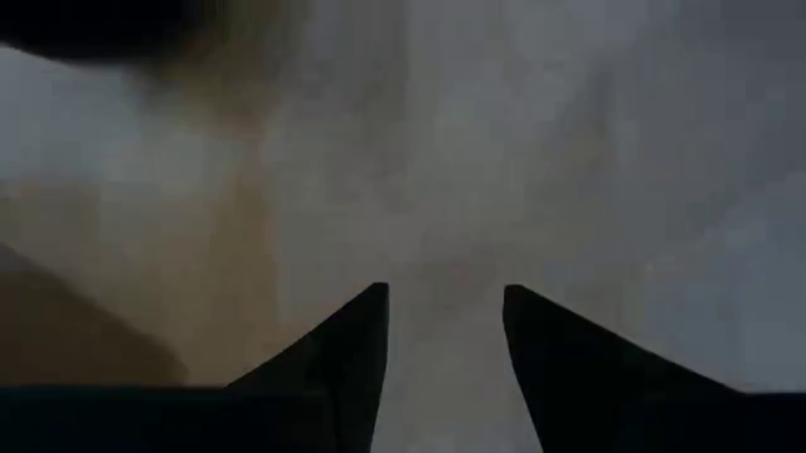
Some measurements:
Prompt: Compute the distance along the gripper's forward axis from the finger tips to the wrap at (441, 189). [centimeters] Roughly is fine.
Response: The wrap at (441, 189): 7 cm.

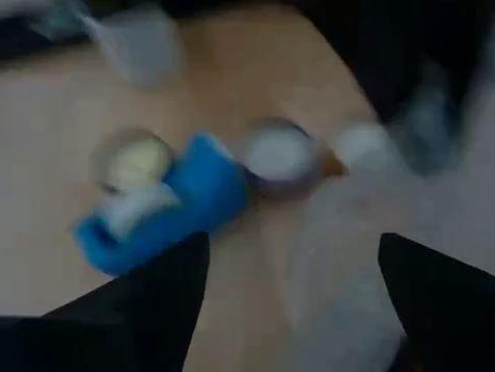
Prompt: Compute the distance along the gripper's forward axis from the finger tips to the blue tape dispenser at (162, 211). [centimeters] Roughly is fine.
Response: The blue tape dispenser at (162, 211): 12 cm.

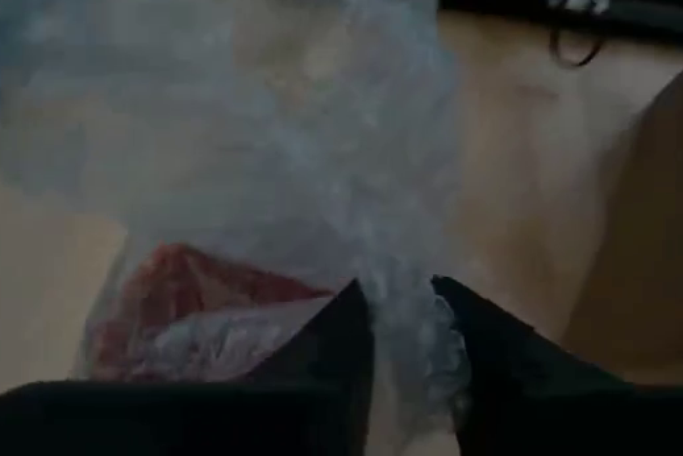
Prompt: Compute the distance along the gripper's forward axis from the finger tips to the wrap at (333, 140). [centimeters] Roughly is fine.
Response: The wrap at (333, 140): 20 cm.

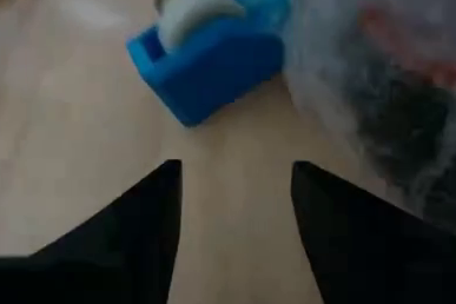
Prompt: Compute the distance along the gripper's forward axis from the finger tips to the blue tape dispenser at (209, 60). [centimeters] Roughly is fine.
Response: The blue tape dispenser at (209, 60): 12 cm.

